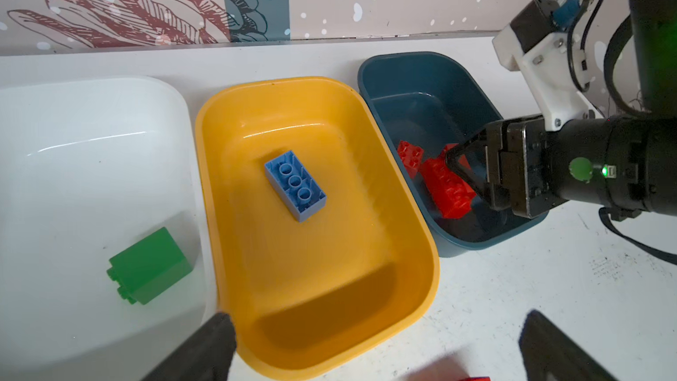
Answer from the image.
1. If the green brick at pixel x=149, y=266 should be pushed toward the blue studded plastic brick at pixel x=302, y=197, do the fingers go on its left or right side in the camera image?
Left.
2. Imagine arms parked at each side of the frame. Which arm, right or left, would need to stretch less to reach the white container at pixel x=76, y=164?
Left.
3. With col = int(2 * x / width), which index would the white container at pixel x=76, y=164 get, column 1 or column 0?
Column 0.
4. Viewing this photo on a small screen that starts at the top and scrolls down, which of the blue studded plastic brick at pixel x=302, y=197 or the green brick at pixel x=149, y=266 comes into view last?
The green brick.
